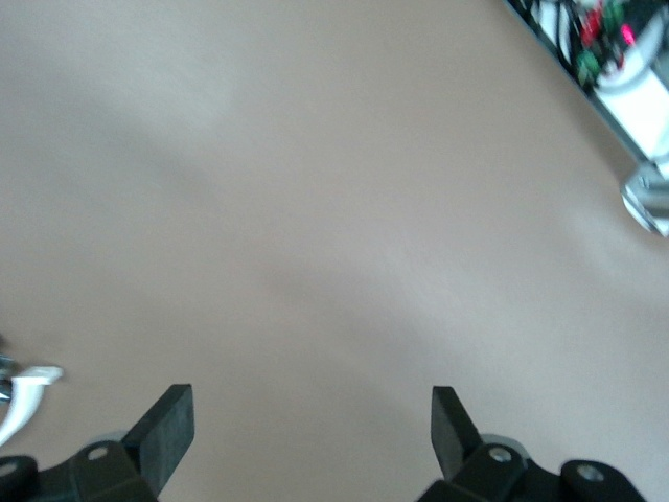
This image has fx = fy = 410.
the white curved clip at (28, 384) ahead of fingertips along the tool axis (centimeters)	21.2
required lateral move for the white curved clip at (28, 384)	left
